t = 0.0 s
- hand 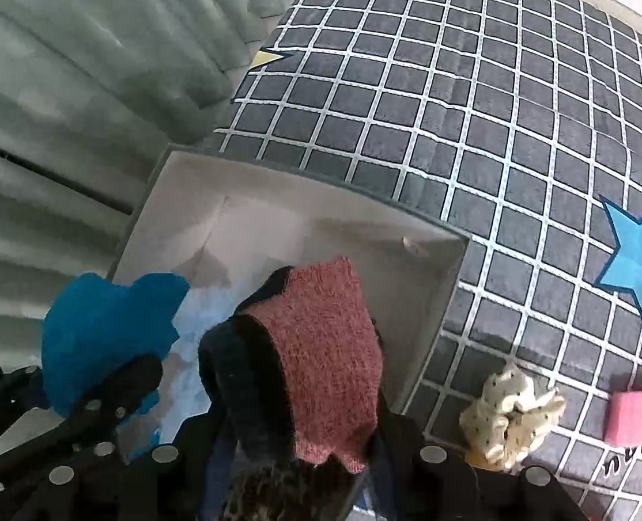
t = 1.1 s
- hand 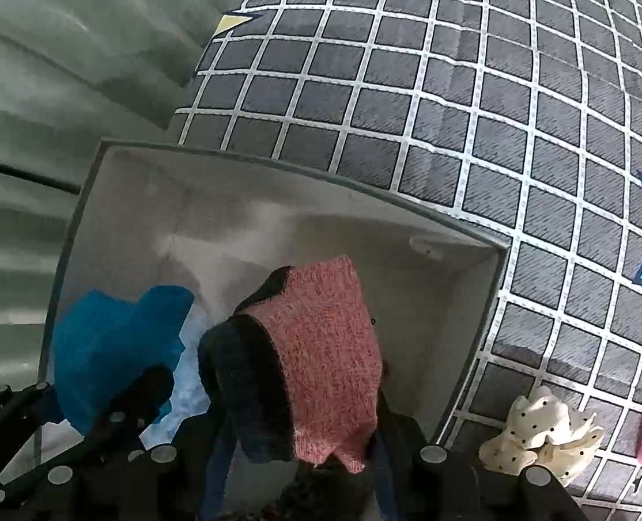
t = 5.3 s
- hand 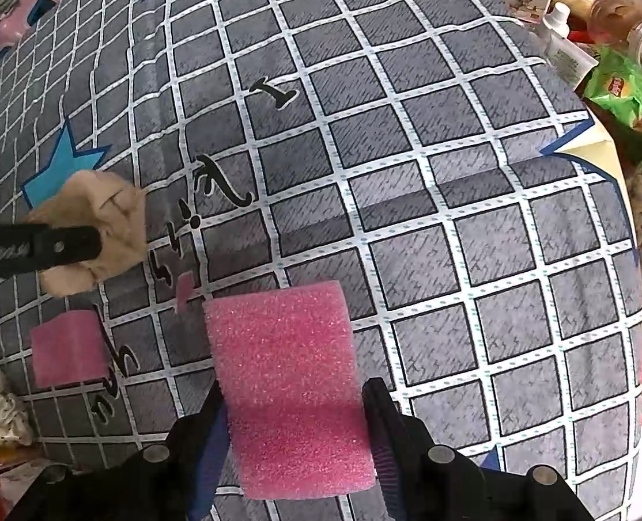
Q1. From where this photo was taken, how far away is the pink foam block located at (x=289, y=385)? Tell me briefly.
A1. About 10.0 centimetres from the camera.

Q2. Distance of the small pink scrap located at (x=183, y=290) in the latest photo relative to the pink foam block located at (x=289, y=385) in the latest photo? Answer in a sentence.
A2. They're about 11.4 centimetres apart.

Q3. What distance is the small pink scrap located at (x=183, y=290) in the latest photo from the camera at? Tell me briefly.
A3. About 18.8 centimetres from the camera.

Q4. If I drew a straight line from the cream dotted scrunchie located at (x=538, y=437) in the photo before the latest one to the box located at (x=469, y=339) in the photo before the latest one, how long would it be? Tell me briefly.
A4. About 8.9 centimetres, straight-line.

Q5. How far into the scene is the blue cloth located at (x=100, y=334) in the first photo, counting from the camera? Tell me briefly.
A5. Roughly 13.0 centimetres from the viewpoint.

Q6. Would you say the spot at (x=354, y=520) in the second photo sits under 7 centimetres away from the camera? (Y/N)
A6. N

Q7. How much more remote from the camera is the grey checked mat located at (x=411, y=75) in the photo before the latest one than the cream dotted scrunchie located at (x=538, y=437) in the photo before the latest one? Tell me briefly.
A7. Approximately 8.0 centimetres.

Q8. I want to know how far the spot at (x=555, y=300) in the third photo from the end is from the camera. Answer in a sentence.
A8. The depth is 23.4 centimetres.

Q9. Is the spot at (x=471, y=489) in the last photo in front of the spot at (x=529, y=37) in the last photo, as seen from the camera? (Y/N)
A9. Y

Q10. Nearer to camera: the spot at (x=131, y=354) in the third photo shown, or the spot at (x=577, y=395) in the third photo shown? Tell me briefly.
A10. the spot at (x=577, y=395) in the third photo shown

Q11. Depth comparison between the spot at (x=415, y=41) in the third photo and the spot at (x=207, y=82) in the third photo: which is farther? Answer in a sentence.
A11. The more distant is the spot at (x=207, y=82) in the third photo.

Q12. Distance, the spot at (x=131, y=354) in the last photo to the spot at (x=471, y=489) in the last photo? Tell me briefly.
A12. About 20.1 centimetres.

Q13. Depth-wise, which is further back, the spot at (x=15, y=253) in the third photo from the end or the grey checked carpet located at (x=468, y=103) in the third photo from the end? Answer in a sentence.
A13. The spot at (x=15, y=253) in the third photo from the end is farther.

